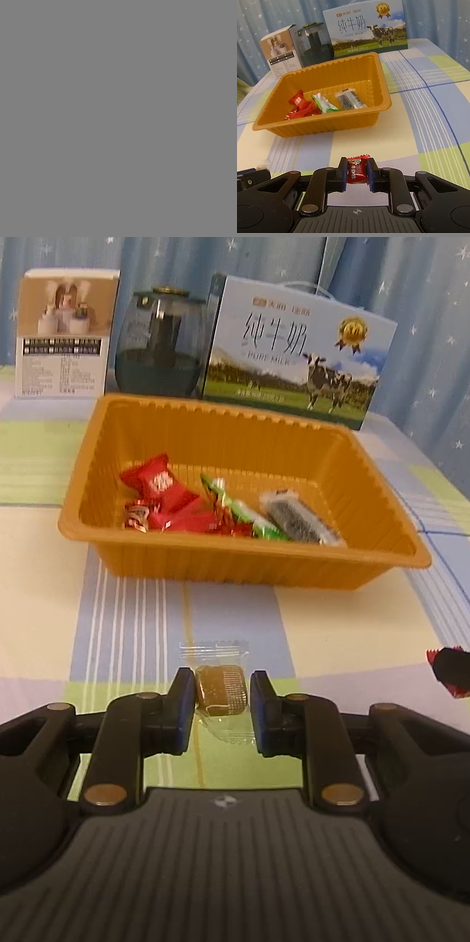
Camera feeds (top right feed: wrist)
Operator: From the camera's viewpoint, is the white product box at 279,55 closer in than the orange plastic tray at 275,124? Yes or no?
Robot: No.
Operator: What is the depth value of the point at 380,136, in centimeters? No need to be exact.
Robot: 28
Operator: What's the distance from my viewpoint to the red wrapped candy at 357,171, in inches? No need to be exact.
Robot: 5
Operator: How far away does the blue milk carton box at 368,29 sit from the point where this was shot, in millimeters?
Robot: 514
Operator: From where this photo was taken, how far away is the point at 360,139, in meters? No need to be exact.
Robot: 0.29
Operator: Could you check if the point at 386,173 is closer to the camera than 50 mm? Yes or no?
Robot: No.
